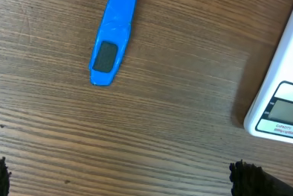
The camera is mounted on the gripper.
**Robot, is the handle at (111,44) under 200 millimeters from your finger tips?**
Yes

